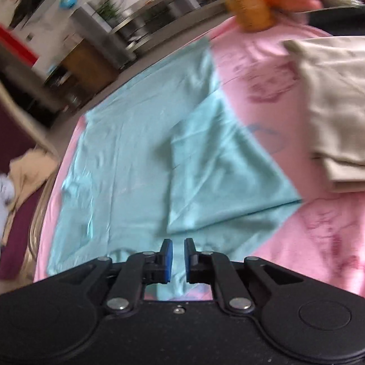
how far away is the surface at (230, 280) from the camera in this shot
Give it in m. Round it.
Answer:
The depth is 0.07 metres.
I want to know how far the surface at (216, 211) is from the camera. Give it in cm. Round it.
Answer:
19 centimetres or so.
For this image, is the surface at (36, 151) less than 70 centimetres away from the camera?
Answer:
Yes
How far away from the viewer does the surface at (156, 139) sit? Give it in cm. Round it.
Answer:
I'd estimate 31 centimetres.
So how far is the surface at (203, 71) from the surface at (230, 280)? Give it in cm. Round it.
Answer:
They're about 36 centimetres apart.
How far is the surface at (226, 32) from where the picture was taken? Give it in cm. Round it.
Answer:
Roughly 40 centimetres.
